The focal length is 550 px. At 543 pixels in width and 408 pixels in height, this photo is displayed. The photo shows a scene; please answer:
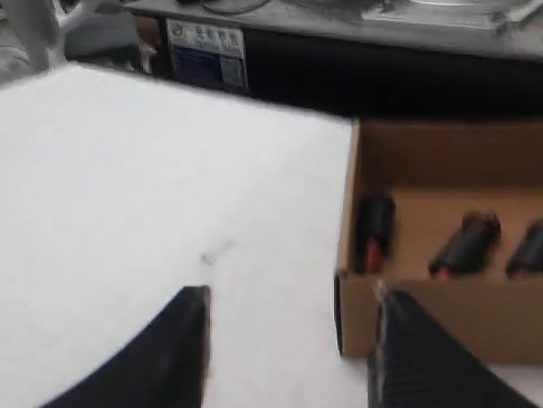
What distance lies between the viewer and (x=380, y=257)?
0.951 feet

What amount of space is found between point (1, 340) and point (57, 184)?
0.515 ft

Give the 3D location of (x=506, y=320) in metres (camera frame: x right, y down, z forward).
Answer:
(0.095, 0.047, 0.218)

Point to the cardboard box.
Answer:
[465,315]

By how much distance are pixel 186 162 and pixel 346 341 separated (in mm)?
229

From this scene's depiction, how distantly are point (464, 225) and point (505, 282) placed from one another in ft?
0.285

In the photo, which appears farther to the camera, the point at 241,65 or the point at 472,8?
the point at 241,65

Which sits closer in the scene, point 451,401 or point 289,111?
point 451,401

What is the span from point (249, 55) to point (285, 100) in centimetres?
6.0

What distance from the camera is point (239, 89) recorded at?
1.971ft

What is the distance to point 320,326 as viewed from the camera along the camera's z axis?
0.833ft

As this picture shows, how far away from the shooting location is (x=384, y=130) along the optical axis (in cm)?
33.8

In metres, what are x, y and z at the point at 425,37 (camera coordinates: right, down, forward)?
(0.130, -0.141, 0.453)

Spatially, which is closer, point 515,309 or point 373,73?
point 515,309

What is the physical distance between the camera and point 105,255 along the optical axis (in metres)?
0.322

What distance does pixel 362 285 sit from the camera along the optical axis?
0.704 feet

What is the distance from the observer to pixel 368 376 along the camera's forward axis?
8.87 inches

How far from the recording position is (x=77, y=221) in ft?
1.172
